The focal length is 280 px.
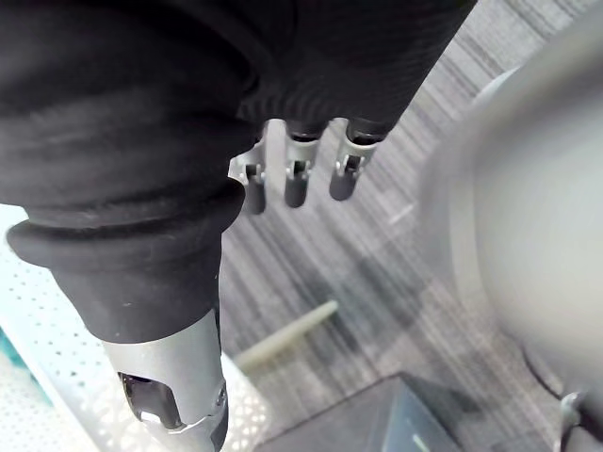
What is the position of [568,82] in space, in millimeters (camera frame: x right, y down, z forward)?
(91, -51, 92)

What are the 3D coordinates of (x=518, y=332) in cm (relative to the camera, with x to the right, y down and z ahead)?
(8.4, 3.6, 10.5)

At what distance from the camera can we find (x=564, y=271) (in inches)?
3.55

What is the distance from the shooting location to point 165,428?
0.249 ft

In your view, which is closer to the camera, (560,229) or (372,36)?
(372,36)

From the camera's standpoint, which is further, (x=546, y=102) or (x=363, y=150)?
(x=363, y=150)

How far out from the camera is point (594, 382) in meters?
0.09

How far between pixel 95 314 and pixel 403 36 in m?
0.09

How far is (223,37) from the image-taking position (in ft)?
0.16

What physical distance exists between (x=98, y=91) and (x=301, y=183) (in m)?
0.15

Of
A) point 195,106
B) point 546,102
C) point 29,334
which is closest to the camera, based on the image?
point 195,106

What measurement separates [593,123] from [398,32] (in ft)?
0.24

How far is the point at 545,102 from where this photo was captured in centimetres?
9.6

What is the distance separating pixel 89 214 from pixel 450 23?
0.289ft

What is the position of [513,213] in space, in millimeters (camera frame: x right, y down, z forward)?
(79, -8, 102)

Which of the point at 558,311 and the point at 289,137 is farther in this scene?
the point at 289,137

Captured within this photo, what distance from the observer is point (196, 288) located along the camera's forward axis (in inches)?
2.58

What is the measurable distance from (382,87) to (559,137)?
0.203 ft

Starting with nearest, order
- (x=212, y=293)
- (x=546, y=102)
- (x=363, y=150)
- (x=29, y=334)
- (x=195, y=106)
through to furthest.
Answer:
(x=195, y=106)
(x=212, y=293)
(x=546, y=102)
(x=363, y=150)
(x=29, y=334)

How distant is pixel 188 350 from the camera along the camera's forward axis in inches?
2.78

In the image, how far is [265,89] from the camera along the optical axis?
0.227ft

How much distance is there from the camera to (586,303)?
0.283 ft

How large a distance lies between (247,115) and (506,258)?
0.10m
